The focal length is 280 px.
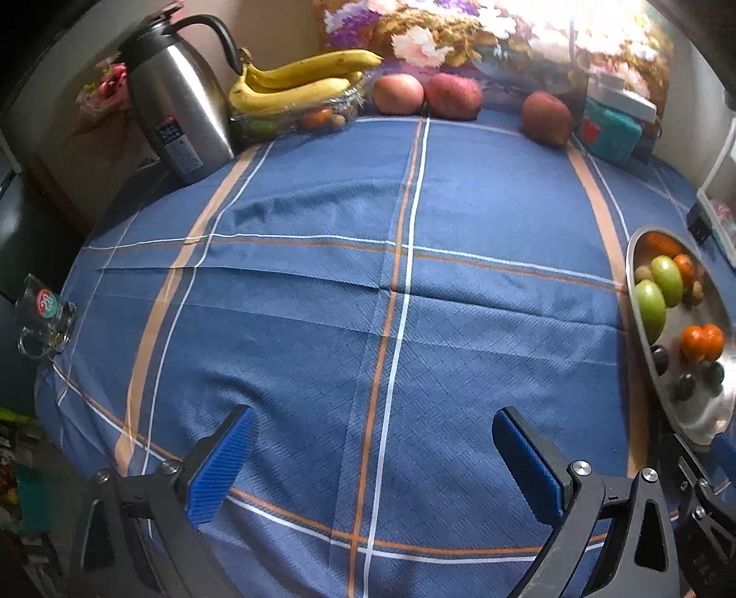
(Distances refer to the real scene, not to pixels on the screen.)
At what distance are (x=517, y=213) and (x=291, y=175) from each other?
0.24 meters

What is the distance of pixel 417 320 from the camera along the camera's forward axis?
0.628 feet

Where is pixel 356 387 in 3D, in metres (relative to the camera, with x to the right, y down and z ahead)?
(-0.010, 0.041, 0.177)

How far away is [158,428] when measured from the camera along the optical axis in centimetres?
17.7

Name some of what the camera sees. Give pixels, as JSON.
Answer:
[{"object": "steel kettle", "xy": [177, 99]}, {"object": "teal box", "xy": [610, 134]}, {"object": "metal tray", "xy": [641, 321]}]

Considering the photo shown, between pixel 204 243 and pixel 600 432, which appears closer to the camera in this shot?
pixel 600 432

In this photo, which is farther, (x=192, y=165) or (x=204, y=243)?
(x=192, y=165)

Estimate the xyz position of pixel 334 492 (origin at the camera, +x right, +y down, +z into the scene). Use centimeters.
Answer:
(-2.3, 10.4, 15.1)

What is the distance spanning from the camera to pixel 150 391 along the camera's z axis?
0.625ft

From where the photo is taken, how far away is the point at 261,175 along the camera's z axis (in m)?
0.28

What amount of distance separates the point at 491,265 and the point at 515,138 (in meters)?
0.23

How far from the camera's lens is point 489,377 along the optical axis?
171mm

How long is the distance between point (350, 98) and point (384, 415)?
1.128 feet

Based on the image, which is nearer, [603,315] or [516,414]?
[516,414]

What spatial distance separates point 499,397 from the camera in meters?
0.17

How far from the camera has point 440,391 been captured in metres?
0.17

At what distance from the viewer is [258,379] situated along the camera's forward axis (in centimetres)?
18.6

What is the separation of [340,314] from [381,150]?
20.7 centimetres
